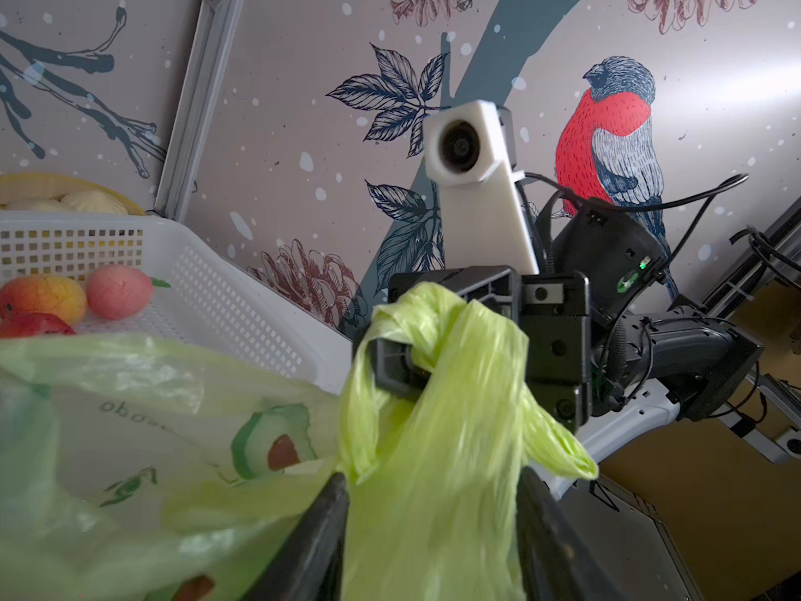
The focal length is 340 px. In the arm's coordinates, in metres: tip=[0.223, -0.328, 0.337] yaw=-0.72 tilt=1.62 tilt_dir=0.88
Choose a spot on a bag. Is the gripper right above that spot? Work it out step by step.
Bag: at (432, 416)
Going straight down, the gripper lands at: (427, 484)
Offset right in the picture ≈ -0.007 m
Offset up in the picture ≈ 0.008 m
Picture right, in the arm's axes = (cos(yaw), sin(yaw)) = (cos(-0.72), sin(-0.72)) = (0.752, -0.659)
Picture up, in the arm's axes = (-sin(yaw), cos(yaw)) = (0.659, 0.752)
Move = offset right × picture right + offset up × picture up = -0.007 × (0.752, -0.659) + 0.008 × (0.659, 0.752) = (0.000, 0.011) m
Target = tip + move = (0.223, -0.328) + (0.000, 0.011) = (0.223, -0.317) m
Distance to move = √(0.000² + 0.011²) = 0.011 m
Lined up (within 0.02 m)? 0.011 < 0.02, so yes
